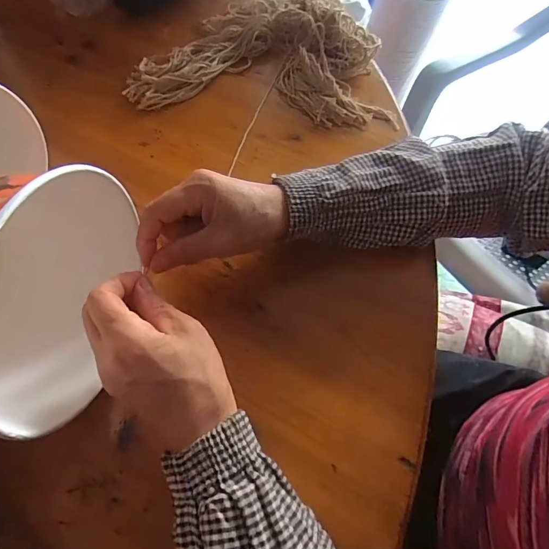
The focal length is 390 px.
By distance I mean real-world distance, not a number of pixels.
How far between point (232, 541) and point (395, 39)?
1.023 m

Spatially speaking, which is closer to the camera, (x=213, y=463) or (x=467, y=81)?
(x=213, y=463)

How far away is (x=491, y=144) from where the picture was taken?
338mm

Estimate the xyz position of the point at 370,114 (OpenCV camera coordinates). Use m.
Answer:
(0.106, -0.182, 0.430)

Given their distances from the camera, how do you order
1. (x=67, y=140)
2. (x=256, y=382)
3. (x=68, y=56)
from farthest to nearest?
(x=68, y=56), (x=67, y=140), (x=256, y=382)

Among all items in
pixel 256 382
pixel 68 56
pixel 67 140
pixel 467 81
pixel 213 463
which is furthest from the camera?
pixel 467 81

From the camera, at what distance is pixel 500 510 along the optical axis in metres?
0.340

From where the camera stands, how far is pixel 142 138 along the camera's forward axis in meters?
0.404

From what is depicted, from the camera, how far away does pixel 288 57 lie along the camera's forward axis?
46.1cm

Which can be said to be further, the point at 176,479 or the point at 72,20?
the point at 72,20

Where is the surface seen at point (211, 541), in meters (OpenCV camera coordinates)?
(-0.033, 0.131, 0.215)

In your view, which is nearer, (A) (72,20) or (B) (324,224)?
(B) (324,224)

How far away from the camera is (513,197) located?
0.330 m

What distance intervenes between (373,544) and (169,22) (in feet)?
1.947

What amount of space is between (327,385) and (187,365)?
12.5cm

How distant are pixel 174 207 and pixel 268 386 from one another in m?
0.153

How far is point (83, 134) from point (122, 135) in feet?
0.140

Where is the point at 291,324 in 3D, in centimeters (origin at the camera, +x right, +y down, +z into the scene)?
(1.2, 3.8, 33.4)

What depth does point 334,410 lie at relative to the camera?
1.026ft

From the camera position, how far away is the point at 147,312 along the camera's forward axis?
26.0 centimetres

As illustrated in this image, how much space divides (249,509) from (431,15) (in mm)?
1029

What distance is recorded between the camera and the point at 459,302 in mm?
667

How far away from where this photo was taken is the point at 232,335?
32.5cm
